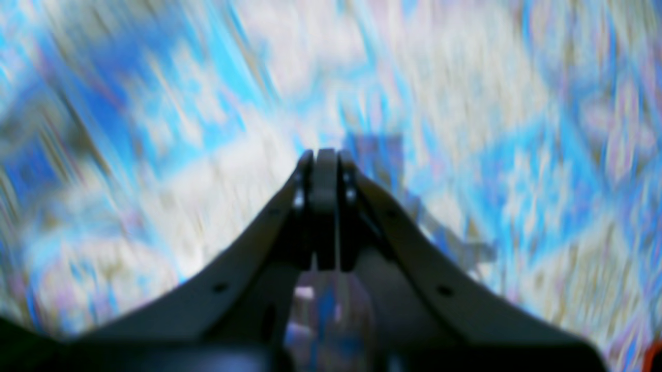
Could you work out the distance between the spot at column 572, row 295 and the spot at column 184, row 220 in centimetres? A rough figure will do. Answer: 26 centimeters.
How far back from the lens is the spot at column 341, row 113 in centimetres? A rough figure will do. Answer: 17 centimeters.
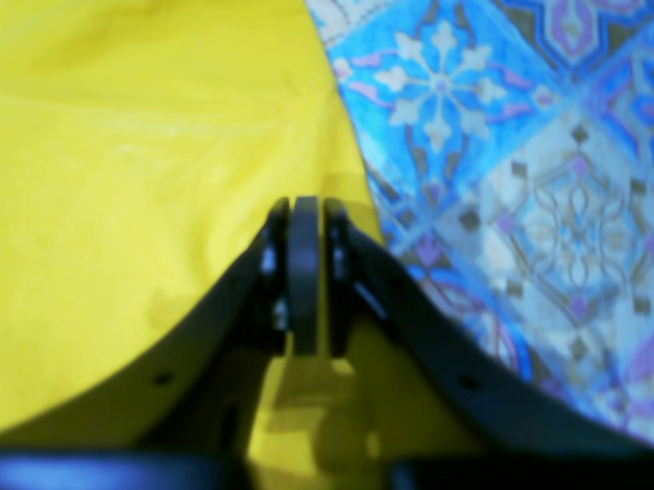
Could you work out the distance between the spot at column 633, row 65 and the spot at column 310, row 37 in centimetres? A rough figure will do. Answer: 16 centimeters.
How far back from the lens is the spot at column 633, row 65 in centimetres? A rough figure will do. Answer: 18 centimeters.
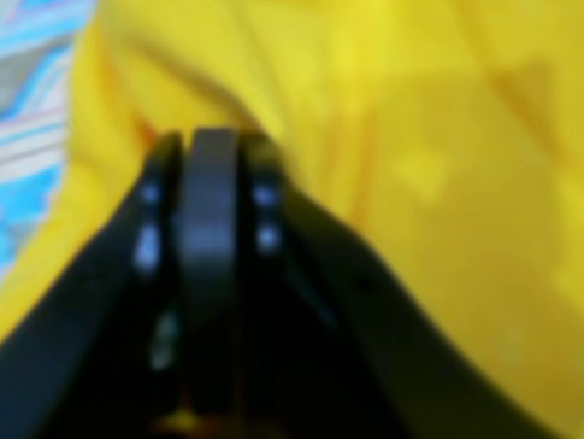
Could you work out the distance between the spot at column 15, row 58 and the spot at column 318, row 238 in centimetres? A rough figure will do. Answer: 8 centimeters.
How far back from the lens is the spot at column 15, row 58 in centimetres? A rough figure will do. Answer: 13 centimeters.
